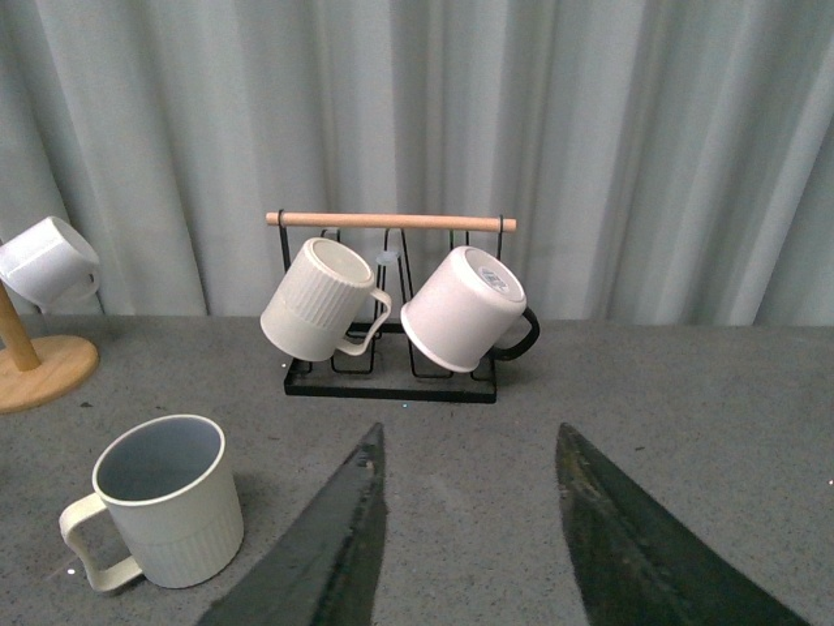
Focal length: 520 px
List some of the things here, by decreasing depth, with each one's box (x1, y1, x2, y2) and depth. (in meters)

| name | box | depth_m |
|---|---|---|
| black metal drying rack | [267, 211, 515, 403] | 0.593 |
| wooden mug stand | [0, 282, 99, 413] | 0.569 |
| white mug | [0, 216, 99, 308] | 0.509 |
| white mug | [261, 237, 391, 361] | 0.476 |
| white mug | [401, 246, 539, 373] | 0.459 |
| white mug | [60, 415, 244, 592] | 0.383 |

